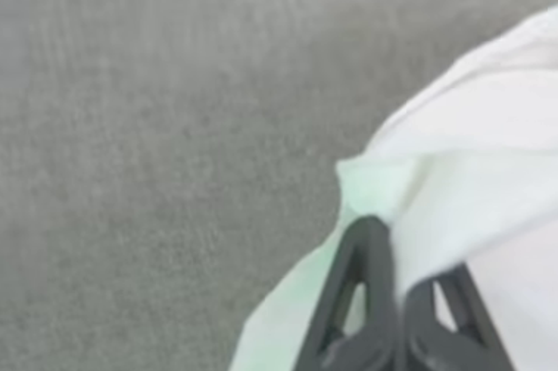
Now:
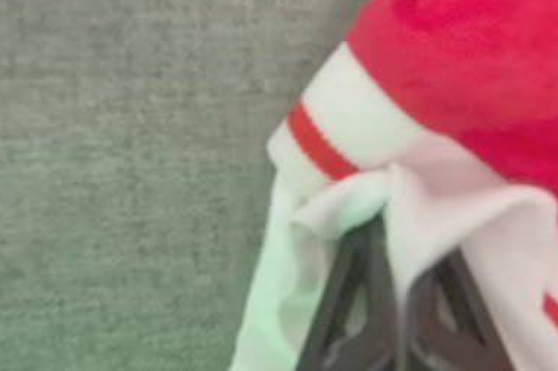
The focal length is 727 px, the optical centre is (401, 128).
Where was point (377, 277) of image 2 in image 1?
on the gripper
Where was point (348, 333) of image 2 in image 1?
on the gripper
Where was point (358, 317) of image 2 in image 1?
on the gripper
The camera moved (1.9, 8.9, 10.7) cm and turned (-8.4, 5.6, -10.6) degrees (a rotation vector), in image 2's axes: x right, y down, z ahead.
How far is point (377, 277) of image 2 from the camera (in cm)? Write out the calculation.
Same point in image 1: it moves with the camera, so can't triangulate
Depth ≈ 8.5 cm
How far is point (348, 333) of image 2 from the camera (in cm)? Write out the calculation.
Same point in image 1: it moves with the camera, so can't triangulate
Depth ≈ 7.9 cm
